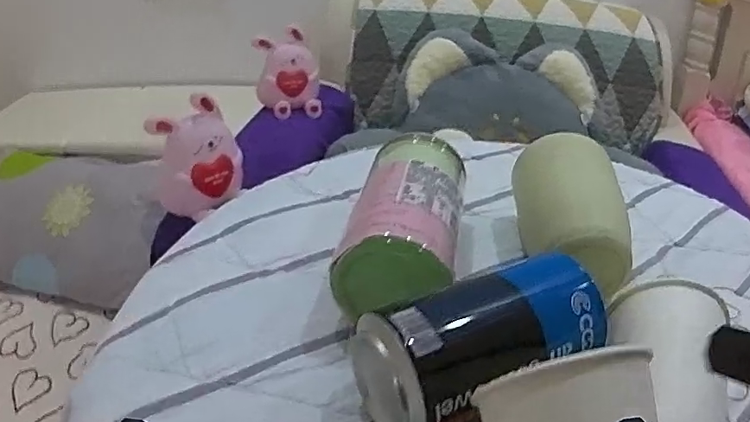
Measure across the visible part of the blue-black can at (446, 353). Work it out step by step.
Real span ≈ 11.9 cm
Opposite edges: (362, 397), (591, 278)
Apparent span = √((591 - 362)² + (397 - 278)²) = 258 px
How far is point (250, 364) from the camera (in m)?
0.26
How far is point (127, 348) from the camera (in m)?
0.27
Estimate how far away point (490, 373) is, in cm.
20.7
